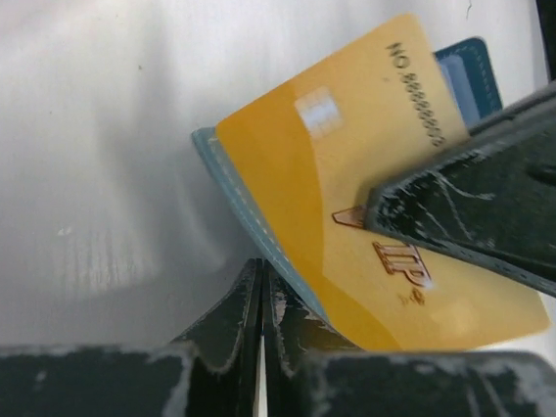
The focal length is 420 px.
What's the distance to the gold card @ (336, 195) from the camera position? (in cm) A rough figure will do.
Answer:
10 centimeters
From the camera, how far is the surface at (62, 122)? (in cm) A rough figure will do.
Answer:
12 centimeters
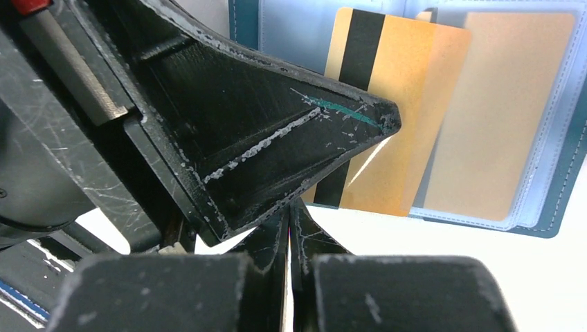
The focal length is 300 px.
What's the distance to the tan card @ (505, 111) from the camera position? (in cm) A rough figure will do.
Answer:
13 centimeters
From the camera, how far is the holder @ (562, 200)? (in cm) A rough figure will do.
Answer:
14 centimeters
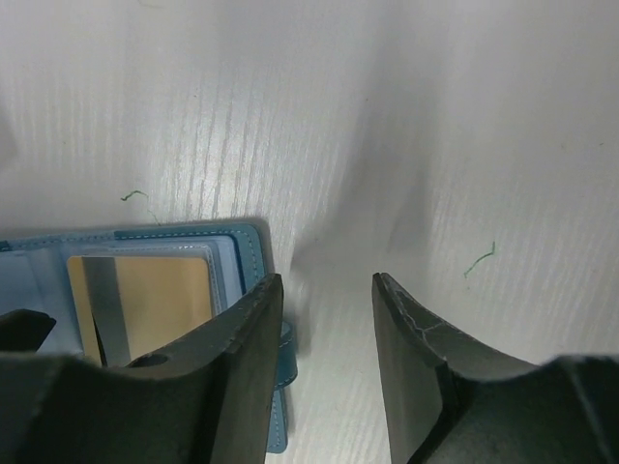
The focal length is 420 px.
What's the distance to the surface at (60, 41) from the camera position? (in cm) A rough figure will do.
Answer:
15 centimeters
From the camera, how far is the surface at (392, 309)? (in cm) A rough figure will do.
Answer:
10 centimeters
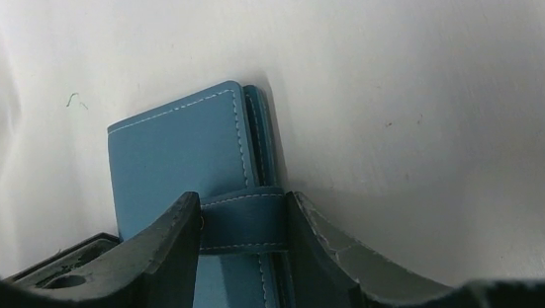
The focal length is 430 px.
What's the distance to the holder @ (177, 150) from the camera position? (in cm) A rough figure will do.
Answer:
16 centimeters
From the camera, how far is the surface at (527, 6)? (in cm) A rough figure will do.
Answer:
12 centimeters
